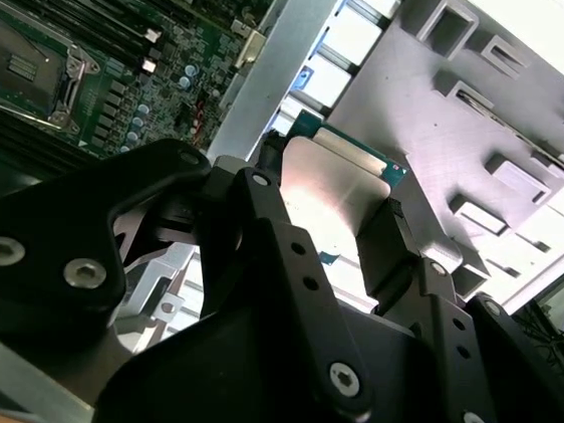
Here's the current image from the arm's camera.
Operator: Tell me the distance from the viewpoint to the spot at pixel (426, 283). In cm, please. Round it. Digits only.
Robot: 11
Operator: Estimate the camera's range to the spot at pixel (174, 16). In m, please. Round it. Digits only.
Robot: 0.28
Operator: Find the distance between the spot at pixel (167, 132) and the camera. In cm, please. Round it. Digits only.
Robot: 32
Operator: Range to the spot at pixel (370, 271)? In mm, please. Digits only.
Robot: 139
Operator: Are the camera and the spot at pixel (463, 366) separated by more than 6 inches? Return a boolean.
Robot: false
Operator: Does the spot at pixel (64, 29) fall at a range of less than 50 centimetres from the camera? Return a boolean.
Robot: true
